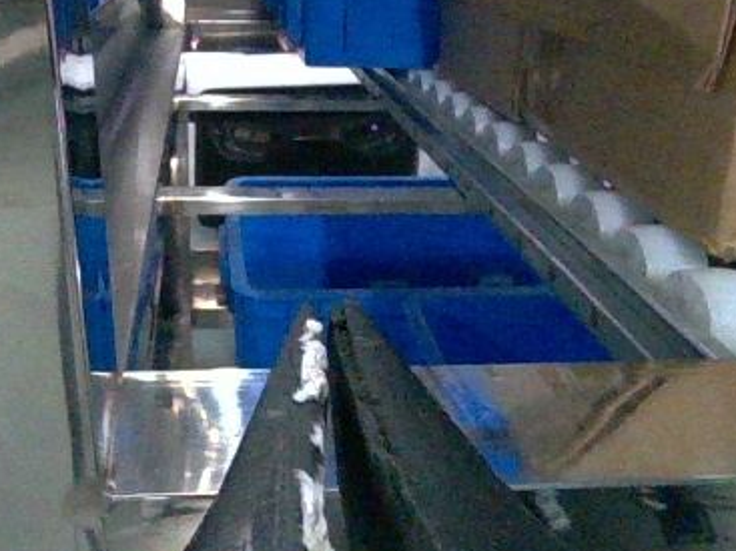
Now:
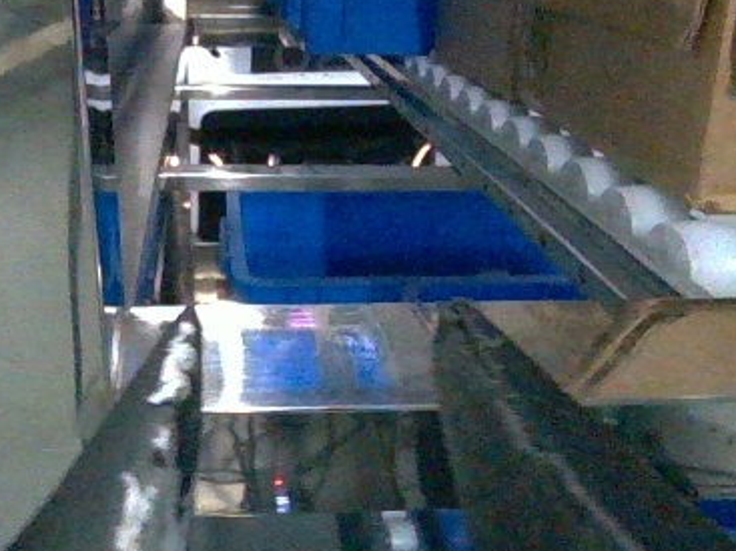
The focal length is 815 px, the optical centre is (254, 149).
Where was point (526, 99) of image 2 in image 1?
[534, 123]
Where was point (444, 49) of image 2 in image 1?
[447, 64]
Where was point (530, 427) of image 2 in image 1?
on the gripper
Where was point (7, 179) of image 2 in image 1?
out of view
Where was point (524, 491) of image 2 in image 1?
on the gripper
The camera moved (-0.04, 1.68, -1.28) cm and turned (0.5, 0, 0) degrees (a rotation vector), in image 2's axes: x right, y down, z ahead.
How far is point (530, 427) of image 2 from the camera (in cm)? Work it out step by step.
In image 1: it moves with the camera, so can't triangulate
Depth ≈ 7.5 cm
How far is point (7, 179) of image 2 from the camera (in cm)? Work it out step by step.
In image 1: out of view, so can't triangulate
Depth ≈ 17.5 cm
